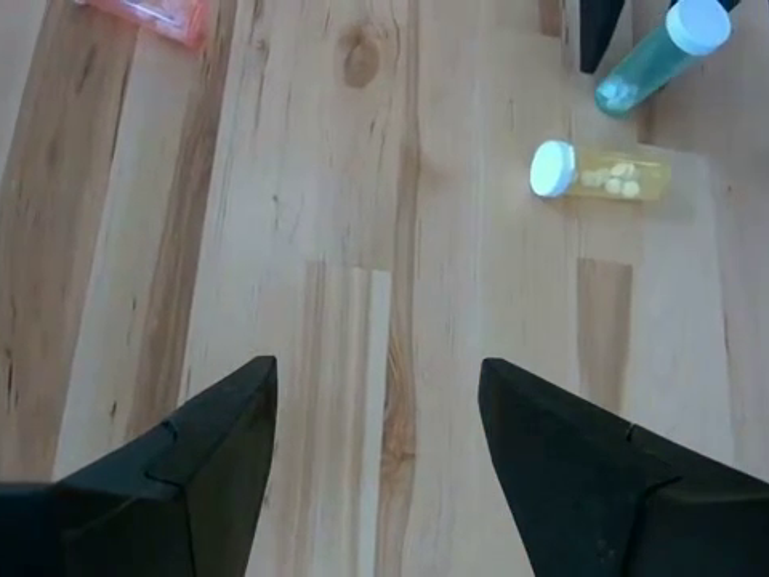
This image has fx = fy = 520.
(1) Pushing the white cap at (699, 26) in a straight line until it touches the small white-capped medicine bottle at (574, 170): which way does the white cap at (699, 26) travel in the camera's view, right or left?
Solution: left
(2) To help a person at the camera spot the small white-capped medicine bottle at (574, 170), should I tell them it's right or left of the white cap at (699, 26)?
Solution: left
